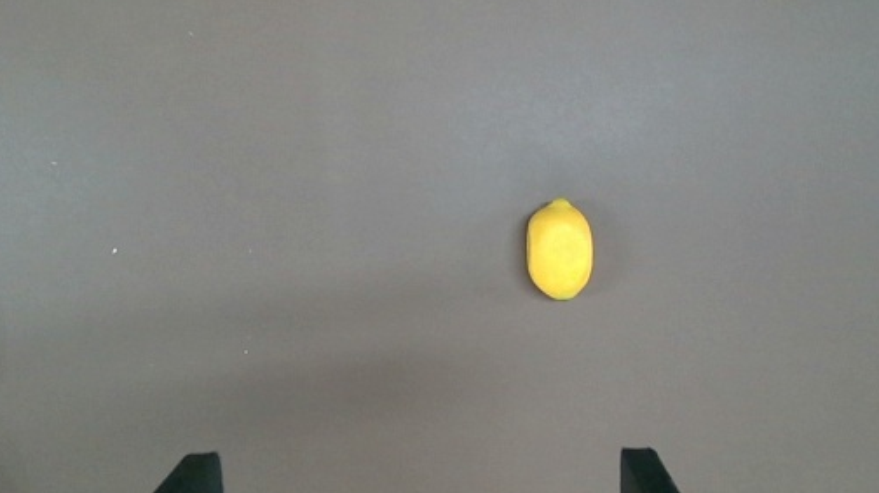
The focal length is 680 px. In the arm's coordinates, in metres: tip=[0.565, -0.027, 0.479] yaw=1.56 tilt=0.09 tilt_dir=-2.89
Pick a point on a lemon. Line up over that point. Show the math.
Lemon: at (562, 249)
Spot straight below the gripper: (463, 265)
Offset right in the picture ≈ 0.089 m
Offset up in the picture ≈ 0.018 m
Picture right, in the arm's axes = (cos(yaw), sin(yaw)) = (cos(1.56), sin(1.56)) = (0.011, 1.000)
Picture up, in the arm's axes = (-sin(yaw), cos(yaw)) = (-1.000, 0.011)
Move = offset right · picture right + offset up · picture up = 0.089 · (0.011, 1.000) + 0.018 · (-1.000, 0.011) = (-0.017, 0.089) m
Goal = tip + move = (0.565, -0.027) + (-0.017, 0.089) = (0.548, 0.062) m
Length of the move = √((-0.017)² + 0.089²) = 0.091 m
Lined up before moving (within 0.02 m)? 0.091 ≥ 0.02, so no
